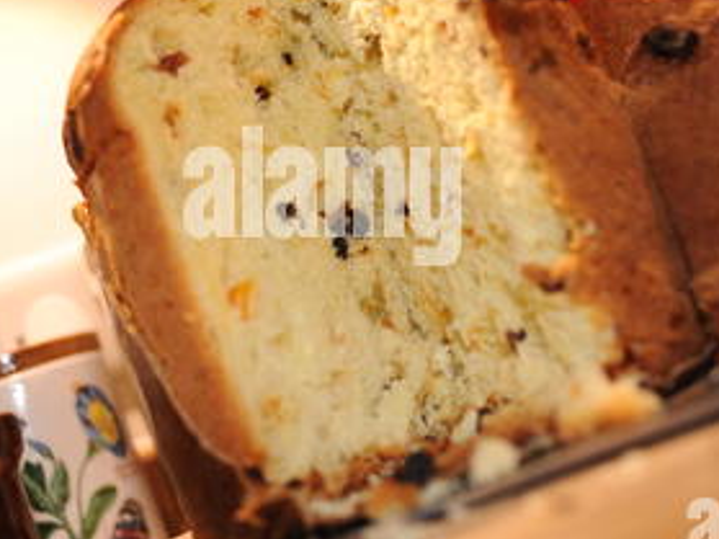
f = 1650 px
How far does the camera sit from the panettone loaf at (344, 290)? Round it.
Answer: 41 cm.
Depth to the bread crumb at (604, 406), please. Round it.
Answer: That's 35 cm.
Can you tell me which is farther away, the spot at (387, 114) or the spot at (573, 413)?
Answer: The spot at (387, 114), by depth.
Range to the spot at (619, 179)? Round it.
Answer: The camera is 37 cm from the spot at (619, 179).
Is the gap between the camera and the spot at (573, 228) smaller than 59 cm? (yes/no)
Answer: yes
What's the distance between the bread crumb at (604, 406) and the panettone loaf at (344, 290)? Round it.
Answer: Close to 8 cm.
